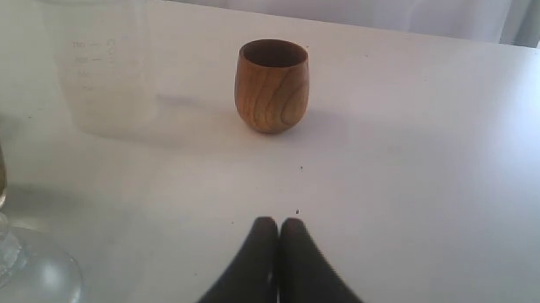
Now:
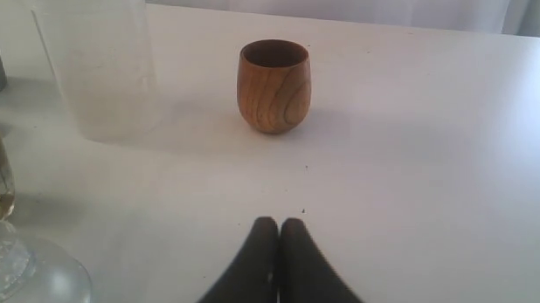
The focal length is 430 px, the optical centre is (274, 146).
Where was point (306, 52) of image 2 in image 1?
[305, 53]
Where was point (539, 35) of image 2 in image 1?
[535, 46]
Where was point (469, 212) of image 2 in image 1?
[462, 218]
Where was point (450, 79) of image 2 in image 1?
[447, 85]
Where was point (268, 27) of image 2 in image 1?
[268, 27]
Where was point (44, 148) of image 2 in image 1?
[38, 140]
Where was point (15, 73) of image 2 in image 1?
[11, 63]
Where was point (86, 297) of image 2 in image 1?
[77, 291]
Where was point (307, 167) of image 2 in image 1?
[302, 168]
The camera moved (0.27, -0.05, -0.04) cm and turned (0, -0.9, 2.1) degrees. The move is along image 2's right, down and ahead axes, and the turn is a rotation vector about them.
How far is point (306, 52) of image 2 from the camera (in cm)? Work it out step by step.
In image 1: (305, 53)
Lens distortion: small
With the camera's turn undone = (305, 53) rotated by (0, 0.9, -2.1) degrees = (308, 52)
Parallax in x = 308 - 306 = 2 px, too small to triangulate
Depth ≈ 41.4 cm
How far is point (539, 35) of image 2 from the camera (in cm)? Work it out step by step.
In image 1: (535, 46)
Lens distortion: small
With the camera's turn undone = (535, 46) rotated by (0, 0.9, -2.1) degrees = (540, 35)
Parallax in x = 540 - 539 = 1 px, too small to triangulate
Depth ≈ 71.9 cm
